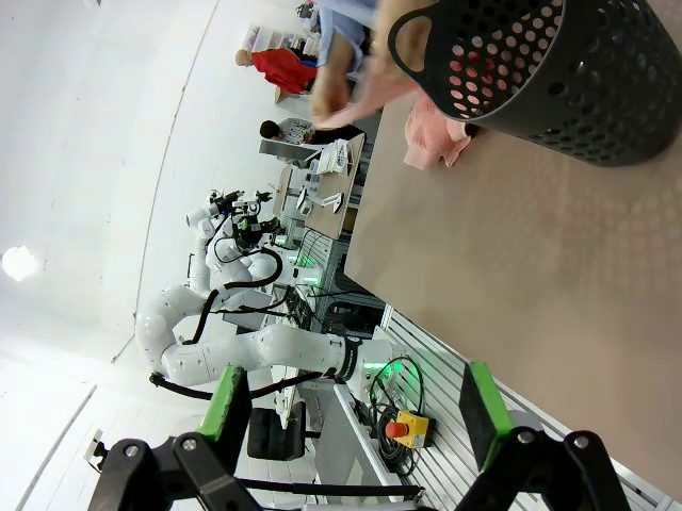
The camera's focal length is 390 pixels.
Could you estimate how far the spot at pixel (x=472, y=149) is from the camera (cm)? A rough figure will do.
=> Around 65 centimetres.
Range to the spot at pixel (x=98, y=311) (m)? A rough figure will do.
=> 3.85 metres or so.
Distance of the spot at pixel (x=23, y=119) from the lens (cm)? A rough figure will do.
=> The camera is 316 centimetres from the spot at pixel (x=23, y=119).
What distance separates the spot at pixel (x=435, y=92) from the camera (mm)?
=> Somewhere near 374 millimetres.
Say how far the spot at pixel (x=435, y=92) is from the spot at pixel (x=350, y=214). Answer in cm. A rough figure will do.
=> Around 176 centimetres, point to point.
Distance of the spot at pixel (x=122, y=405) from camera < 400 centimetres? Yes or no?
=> Yes
